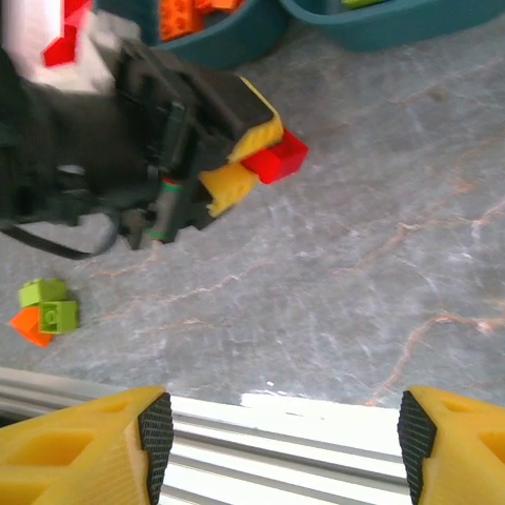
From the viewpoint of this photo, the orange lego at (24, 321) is 42.5 centimeters away.
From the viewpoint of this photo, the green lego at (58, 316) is 41.3 centimeters away.
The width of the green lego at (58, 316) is 3.9 centimeters.
